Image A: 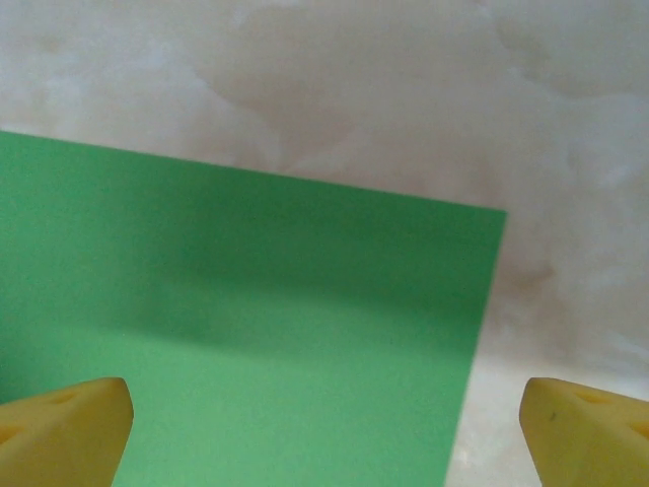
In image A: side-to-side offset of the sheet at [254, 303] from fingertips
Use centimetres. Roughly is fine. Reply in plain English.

The side-to-side move that centers the gripper on the sheet at [254, 303] is 2 centimetres to the left.

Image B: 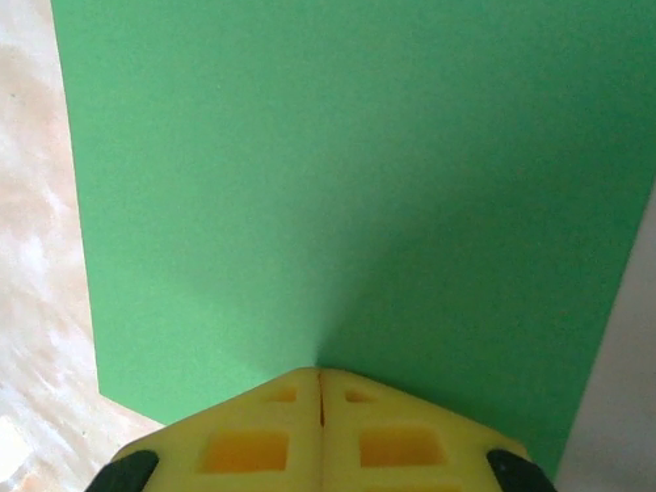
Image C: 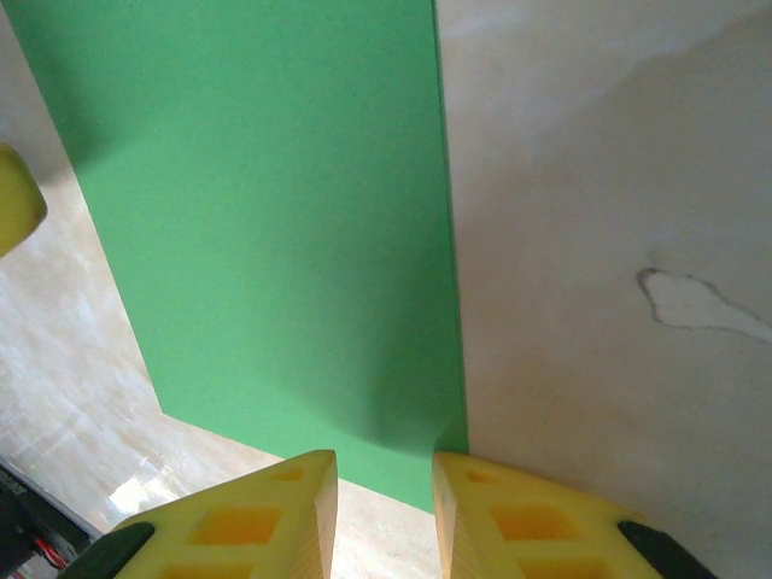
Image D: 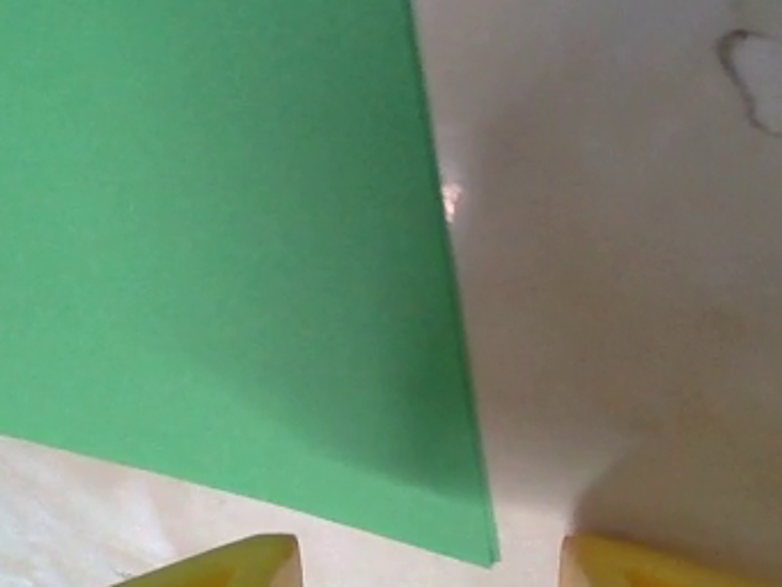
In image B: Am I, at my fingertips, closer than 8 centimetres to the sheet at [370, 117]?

yes

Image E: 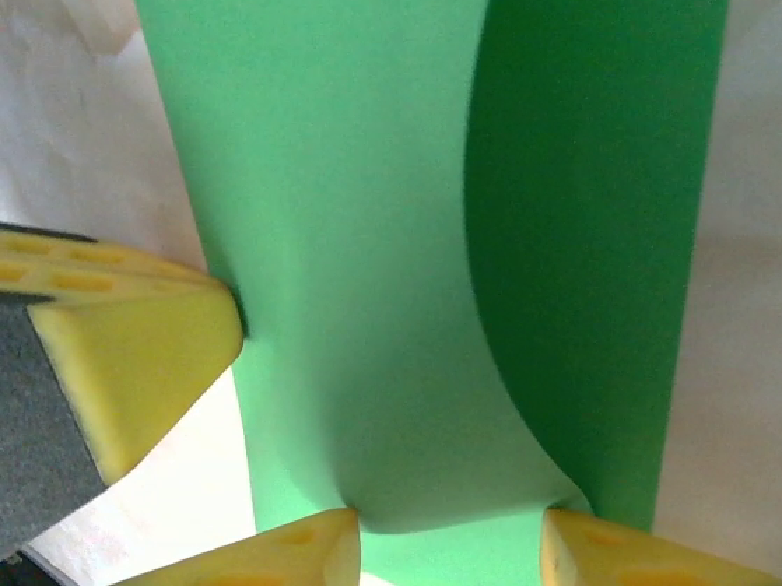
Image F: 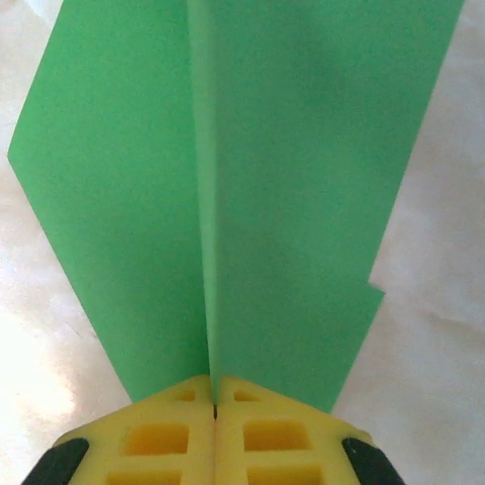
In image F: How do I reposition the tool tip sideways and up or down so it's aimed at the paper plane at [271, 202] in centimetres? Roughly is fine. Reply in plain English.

For the TCP to aim directly at the paper plane at [271, 202], the required in-plane correction is 2 centimetres to the right and 4 centimetres up.

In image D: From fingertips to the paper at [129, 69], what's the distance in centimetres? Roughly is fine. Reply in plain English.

The paper at [129, 69] lies roughly 6 centimetres from the fingertips.

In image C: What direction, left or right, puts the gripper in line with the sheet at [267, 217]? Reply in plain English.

Horizontally, the sheet at [267, 217] is offset from the gripper to the left.

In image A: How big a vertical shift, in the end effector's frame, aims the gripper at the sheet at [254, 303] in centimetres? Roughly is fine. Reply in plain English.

Seen from the wrist camera, the sheet at [254, 303] sits off the gripper axis vertically, at 1 centimetre up.

